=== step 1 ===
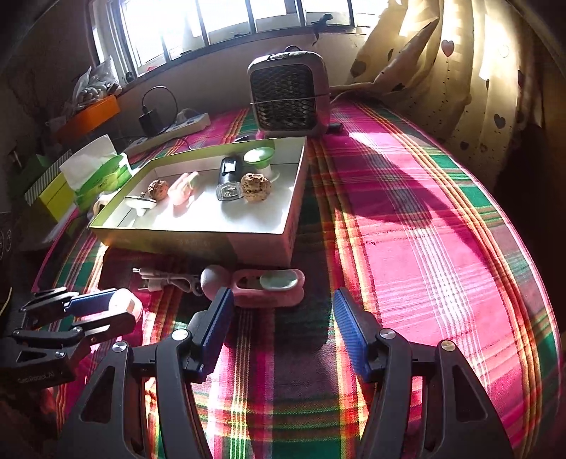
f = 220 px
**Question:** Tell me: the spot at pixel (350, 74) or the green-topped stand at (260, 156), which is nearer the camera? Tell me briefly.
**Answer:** The green-topped stand at (260, 156), it seems.

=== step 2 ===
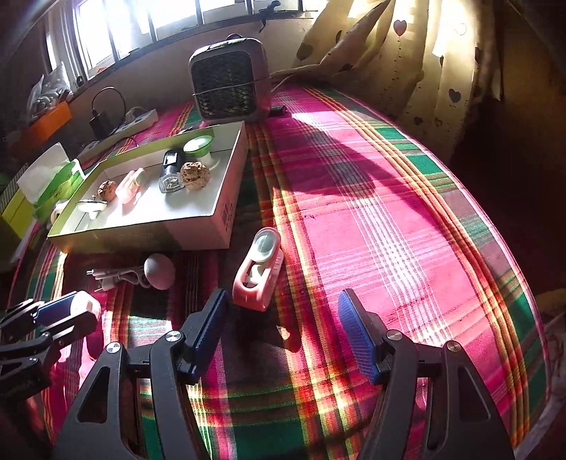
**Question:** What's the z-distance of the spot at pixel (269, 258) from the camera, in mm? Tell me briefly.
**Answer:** That's 123 mm.

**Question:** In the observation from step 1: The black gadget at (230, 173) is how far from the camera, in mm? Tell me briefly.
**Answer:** Looks like 217 mm.

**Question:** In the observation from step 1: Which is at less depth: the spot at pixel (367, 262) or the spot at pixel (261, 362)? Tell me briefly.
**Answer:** The spot at pixel (261, 362) is the nearer one.

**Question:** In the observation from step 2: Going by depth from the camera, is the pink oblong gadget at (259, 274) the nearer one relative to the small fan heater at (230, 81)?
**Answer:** yes

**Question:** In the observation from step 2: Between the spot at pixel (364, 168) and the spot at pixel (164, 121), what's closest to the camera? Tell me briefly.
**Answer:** The spot at pixel (364, 168) is closer to the camera.

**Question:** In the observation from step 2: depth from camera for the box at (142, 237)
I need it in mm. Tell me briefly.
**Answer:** Depth: 140 mm.

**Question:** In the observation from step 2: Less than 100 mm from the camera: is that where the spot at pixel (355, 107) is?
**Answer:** no

